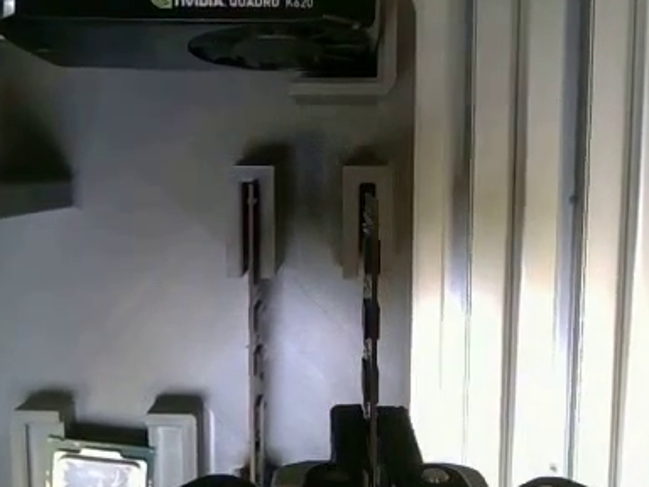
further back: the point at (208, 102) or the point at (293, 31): The point at (208, 102).
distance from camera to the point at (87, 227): 229 millimeters.
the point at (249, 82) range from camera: 221 millimeters.
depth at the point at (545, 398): 239 millimeters.
